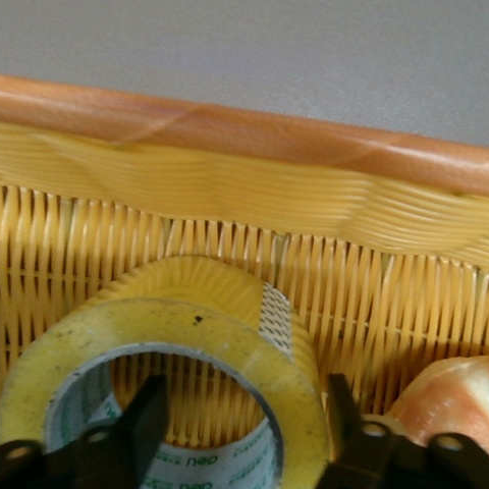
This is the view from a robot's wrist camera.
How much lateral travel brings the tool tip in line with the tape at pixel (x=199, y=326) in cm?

left by 1.2 cm

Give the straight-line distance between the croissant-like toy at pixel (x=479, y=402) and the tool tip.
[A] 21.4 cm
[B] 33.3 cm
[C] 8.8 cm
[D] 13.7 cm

C

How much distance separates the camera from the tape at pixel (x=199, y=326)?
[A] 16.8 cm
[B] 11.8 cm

B

